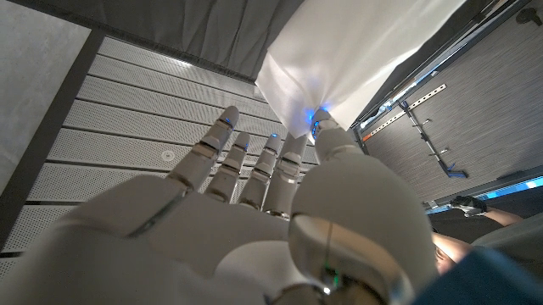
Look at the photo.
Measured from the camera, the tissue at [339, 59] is 0.12 m away.
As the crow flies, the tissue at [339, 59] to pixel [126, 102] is 1.57 m.
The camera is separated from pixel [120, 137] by 1.14 m.
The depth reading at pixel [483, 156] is 1.54 m.
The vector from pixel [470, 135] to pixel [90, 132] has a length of 2.77 m.
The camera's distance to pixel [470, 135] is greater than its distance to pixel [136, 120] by 0.38 m.
